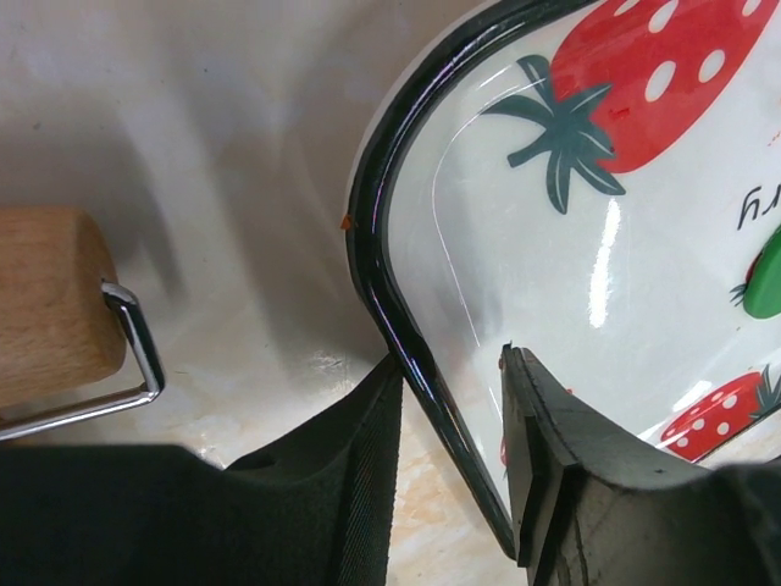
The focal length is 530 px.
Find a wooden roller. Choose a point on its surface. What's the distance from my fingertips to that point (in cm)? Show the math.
Where the fingertips would meet: pixel (459, 362), depth: about 14.9 cm
Wooden roller: pixel (28, 335), depth: about 6.9 cm
Ahead = object depth - fingertip depth = 6.9 - 14.9 = -8.0 cm
Right of the fingertips: about -5.7 cm
Down from the fingertips: about -1.4 cm
Distance = sqrt(ahead^2 + right^2 + down^2) = sqrt((-8.0)^2 + (-5.7)^2 + (-1.4)^2) = 9.9 cm
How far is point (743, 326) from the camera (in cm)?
23.8
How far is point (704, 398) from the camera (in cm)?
26.9
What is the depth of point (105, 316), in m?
0.080
